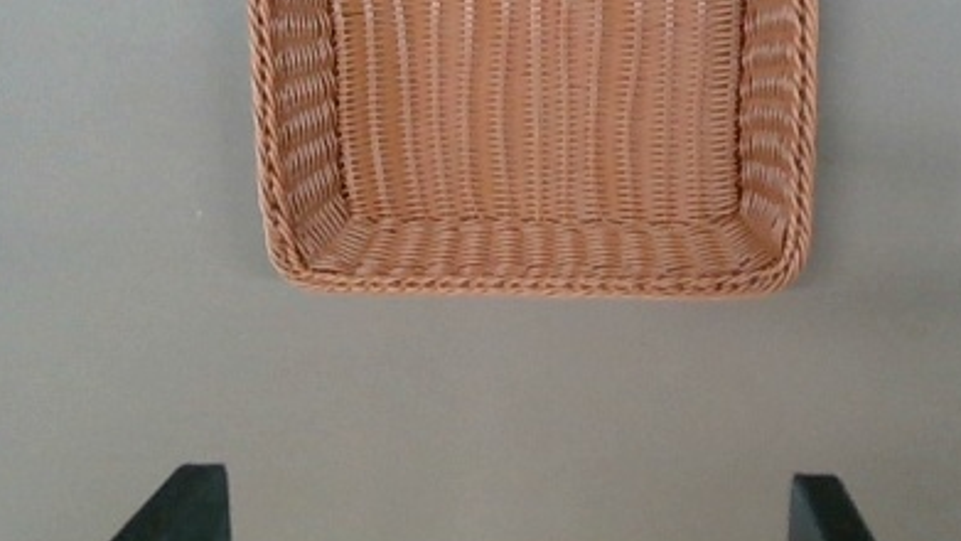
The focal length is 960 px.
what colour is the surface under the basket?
plain grey

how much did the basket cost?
can't tell from the photo

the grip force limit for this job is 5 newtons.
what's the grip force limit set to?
the grip force limit is 5 newtons.

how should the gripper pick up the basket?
pinch the rim gently and lift slowly

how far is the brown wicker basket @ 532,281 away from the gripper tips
44 cm

